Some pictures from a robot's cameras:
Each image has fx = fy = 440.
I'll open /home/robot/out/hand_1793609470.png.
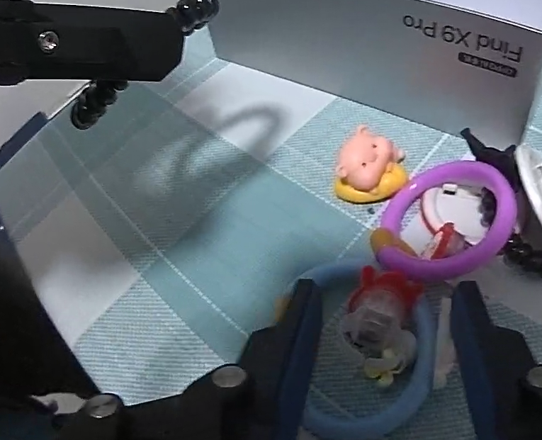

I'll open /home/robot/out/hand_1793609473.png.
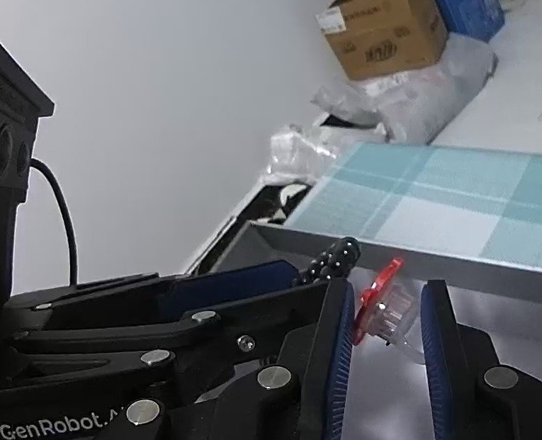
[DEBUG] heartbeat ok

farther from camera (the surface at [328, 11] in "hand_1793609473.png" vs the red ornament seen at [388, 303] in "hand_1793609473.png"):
surface at [328, 11] in "hand_1793609473.png"
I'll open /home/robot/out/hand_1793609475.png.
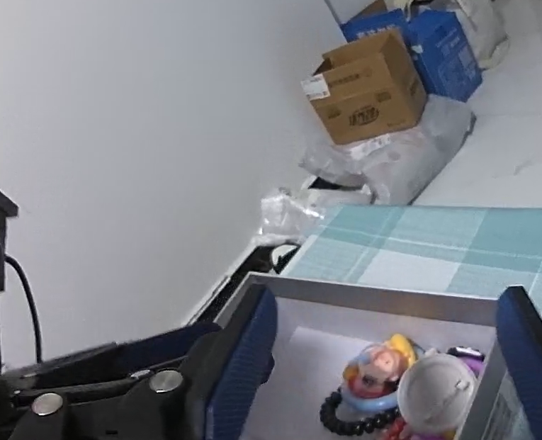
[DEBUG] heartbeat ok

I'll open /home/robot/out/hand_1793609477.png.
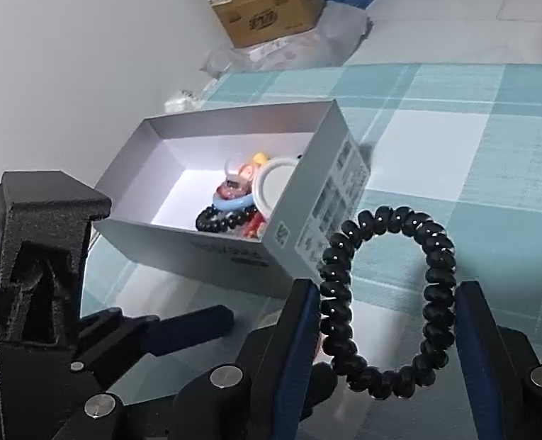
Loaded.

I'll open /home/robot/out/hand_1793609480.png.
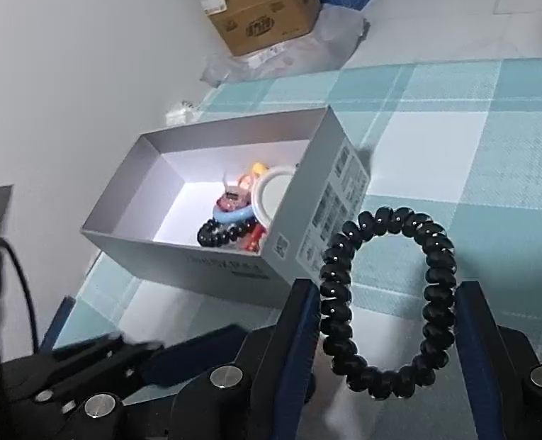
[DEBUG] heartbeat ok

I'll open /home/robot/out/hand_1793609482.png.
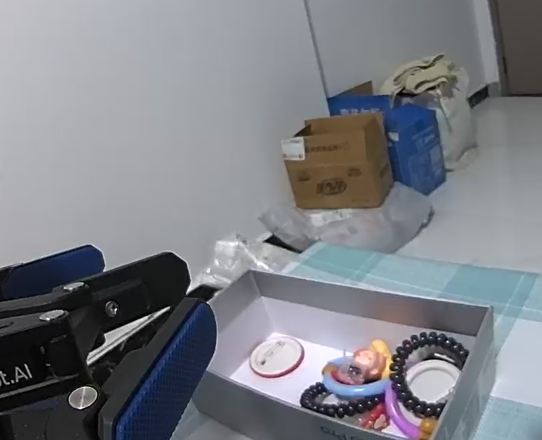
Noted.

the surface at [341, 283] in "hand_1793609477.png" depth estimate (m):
0.12
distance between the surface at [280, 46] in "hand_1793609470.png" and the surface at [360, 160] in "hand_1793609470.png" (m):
0.09
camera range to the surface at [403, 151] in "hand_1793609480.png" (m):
0.26
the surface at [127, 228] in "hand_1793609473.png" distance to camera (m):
0.97
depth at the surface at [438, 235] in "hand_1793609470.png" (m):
0.13
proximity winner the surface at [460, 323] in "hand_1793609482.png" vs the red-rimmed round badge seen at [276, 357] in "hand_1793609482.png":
surface at [460, 323] in "hand_1793609482.png"
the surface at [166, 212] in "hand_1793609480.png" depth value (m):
0.36
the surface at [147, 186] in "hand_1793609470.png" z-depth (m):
0.20
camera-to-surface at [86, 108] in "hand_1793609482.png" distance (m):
0.92
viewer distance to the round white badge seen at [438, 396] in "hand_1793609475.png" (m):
0.19
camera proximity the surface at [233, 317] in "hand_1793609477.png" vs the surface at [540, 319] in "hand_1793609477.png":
surface at [540, 319] in "hand_1793609477.png"
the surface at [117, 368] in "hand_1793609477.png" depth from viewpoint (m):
0.19
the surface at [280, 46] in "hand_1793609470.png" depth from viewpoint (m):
0.20
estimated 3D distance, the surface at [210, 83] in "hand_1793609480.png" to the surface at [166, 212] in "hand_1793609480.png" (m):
0.96
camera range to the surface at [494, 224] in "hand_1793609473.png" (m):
0.22
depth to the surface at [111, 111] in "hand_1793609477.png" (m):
1.06
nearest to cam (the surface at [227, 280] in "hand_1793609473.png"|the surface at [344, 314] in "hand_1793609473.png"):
surface at [344, 314] in "hand_1793609473.png"
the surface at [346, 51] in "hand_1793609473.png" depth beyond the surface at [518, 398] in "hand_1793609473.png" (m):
0.97
